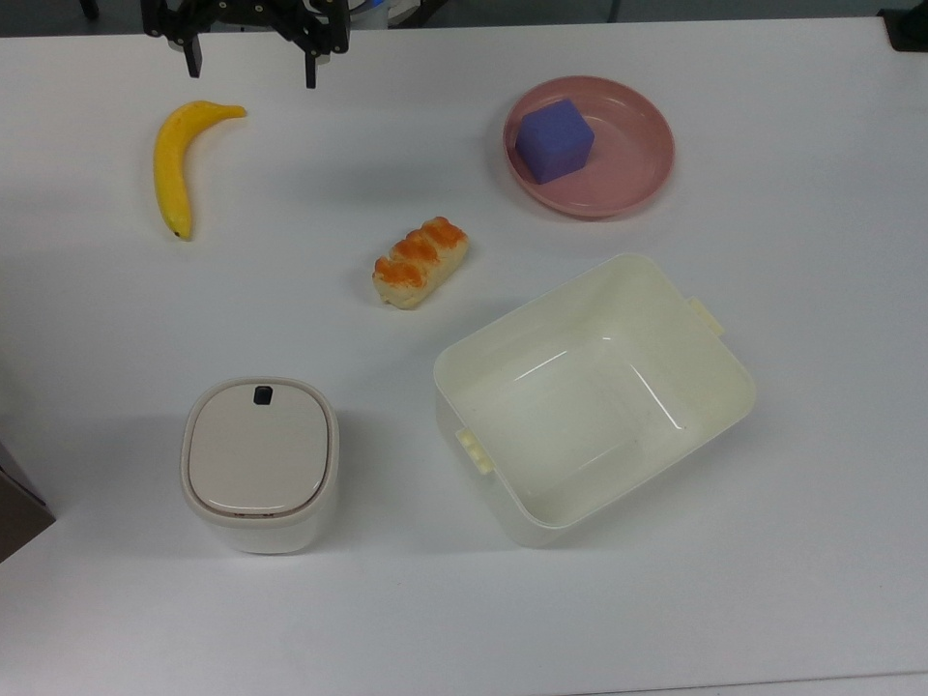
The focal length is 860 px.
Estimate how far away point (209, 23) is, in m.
0.623
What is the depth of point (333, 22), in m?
0.621
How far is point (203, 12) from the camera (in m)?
0.613
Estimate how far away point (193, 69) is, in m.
0.676
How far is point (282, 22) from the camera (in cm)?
61.8
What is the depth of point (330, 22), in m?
0.622
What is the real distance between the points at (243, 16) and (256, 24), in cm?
1.2
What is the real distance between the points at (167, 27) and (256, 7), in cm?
8.3
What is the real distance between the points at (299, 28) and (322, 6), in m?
0.028
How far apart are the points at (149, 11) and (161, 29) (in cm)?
1.9
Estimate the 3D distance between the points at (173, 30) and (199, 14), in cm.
4.1
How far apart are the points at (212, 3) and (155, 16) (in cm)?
5.2
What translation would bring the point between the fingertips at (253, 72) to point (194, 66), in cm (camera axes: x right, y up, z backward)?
-4.4, 0.0, 1.6
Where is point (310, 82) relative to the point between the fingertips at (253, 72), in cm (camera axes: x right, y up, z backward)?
4.7, -1.0, 0.8
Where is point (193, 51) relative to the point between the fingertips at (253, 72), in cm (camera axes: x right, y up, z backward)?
-4.1, 0.7, 2.9
